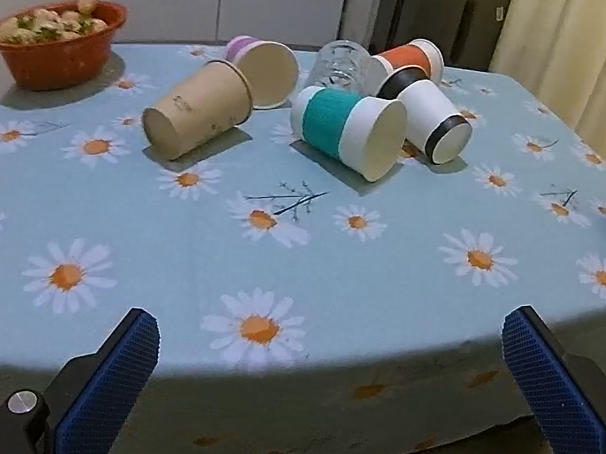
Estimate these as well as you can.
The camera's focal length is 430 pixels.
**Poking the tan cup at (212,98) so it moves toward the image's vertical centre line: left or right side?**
left

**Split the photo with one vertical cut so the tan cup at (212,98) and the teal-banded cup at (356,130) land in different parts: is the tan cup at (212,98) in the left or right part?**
left

